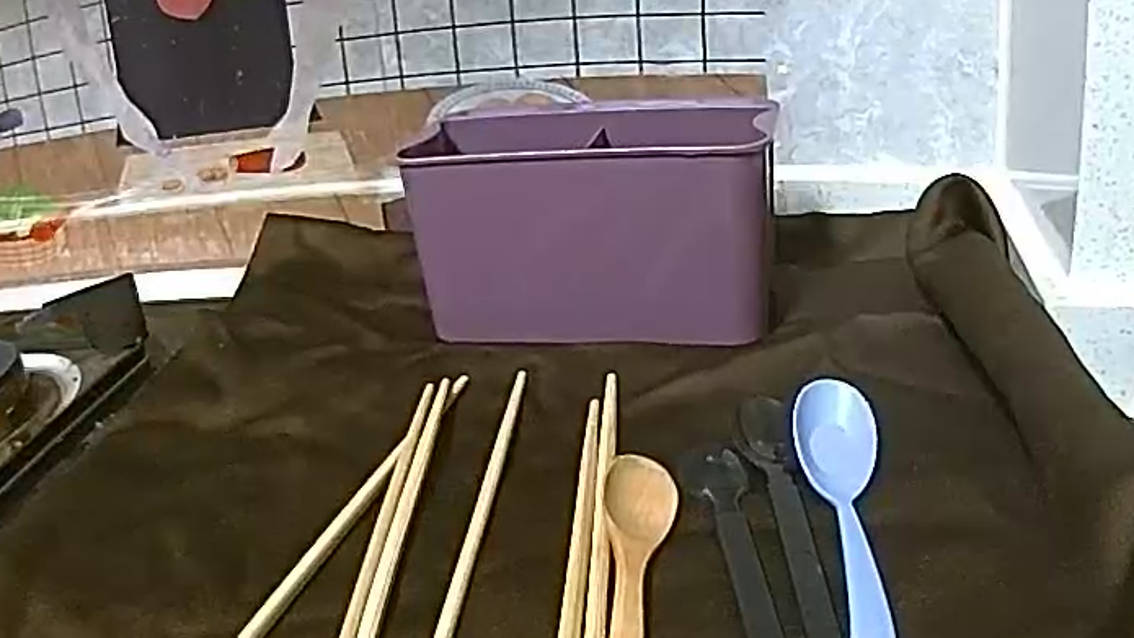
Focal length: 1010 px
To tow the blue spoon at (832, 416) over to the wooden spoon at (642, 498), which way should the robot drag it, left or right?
left
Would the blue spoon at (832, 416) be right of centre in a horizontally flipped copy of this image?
no
